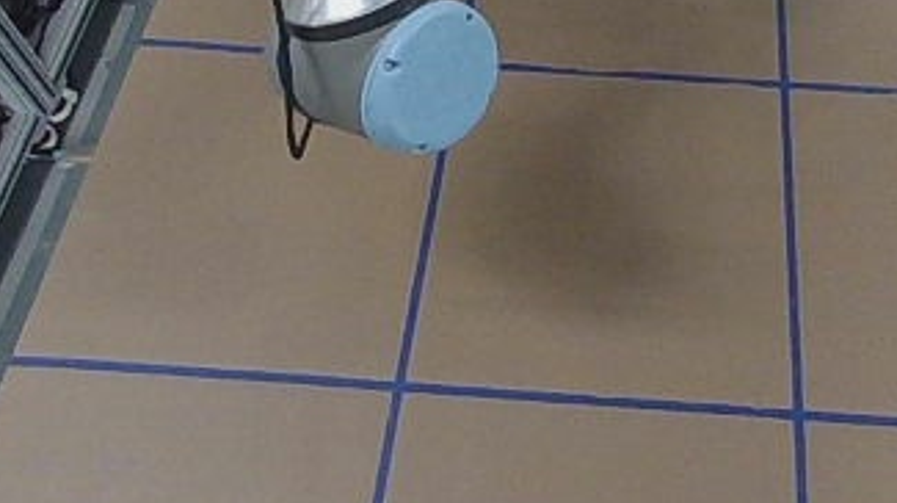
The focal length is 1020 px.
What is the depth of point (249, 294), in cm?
107.6
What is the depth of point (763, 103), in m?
1.22
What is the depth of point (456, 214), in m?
1.13
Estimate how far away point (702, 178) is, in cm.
116.0
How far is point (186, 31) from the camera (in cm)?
127.2
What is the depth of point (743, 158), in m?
1.18
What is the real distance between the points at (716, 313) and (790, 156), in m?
0.22
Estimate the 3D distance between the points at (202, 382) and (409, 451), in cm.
22.4
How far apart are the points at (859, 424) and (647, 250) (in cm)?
27.8
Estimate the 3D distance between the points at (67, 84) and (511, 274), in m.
1.54
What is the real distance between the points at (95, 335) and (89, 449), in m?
0.12
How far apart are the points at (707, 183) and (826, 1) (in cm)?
32.1
